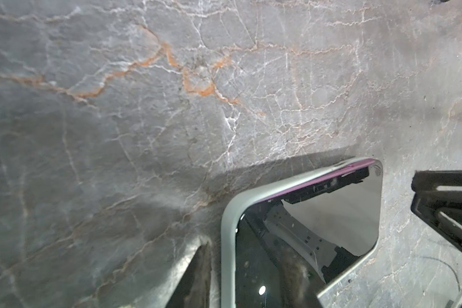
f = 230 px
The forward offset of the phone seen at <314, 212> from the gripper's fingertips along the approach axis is 4.5 centimetres.
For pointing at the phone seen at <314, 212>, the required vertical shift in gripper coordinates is down.
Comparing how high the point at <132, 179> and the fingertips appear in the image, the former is higher.
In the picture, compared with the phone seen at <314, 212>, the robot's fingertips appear lower.
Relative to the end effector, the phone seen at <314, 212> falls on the right.
